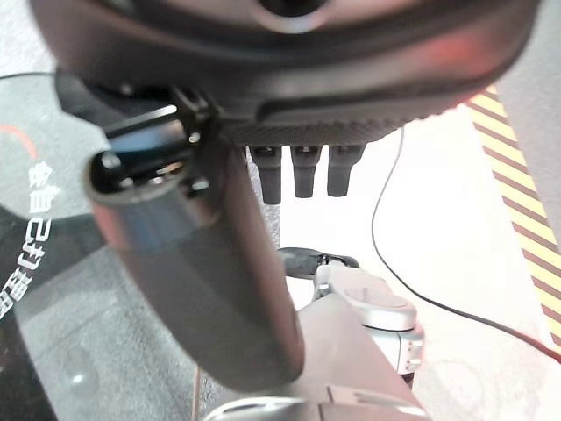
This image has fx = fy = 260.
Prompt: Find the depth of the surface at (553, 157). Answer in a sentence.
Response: The estimated depth of the surface at (553, 157) from the camera is 54.0 cm.

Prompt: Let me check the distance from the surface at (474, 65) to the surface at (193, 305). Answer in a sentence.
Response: Taking depth into account, the surface at (474, 65) and the surface at (193, 305) are 7.2 cm apart.

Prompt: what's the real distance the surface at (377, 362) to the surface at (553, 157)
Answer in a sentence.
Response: Taking depth into account, the surface at (377, 362) and the surface at (553, 157) are 69.5 cm apart.

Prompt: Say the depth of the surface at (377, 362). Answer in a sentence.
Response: In this image, the depth of the surface at (377, 362) is roughly 13.0 cm.

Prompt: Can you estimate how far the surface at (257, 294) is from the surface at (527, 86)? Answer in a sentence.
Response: The surface at (527, 86) and the surface at (257, 294) sit about 80.2 cm from each other.

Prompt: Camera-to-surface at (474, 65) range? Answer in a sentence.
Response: The z-distance from the camera to the surface at (474, 65) is 4.3 cm.

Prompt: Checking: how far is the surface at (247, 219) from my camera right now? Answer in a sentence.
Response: In this image, the depth of the surface at (247, 219) is roughly 6.3 cm.

